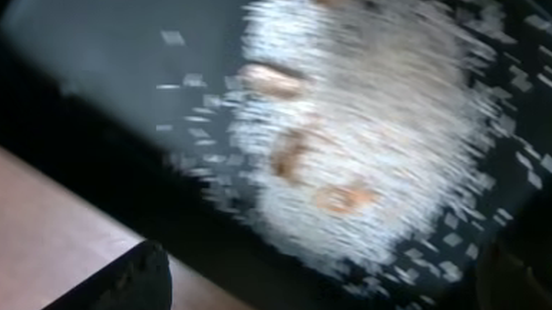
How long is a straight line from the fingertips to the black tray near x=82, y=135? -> 163mm, roughly.
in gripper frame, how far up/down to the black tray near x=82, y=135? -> Move the gripper 37mm down.
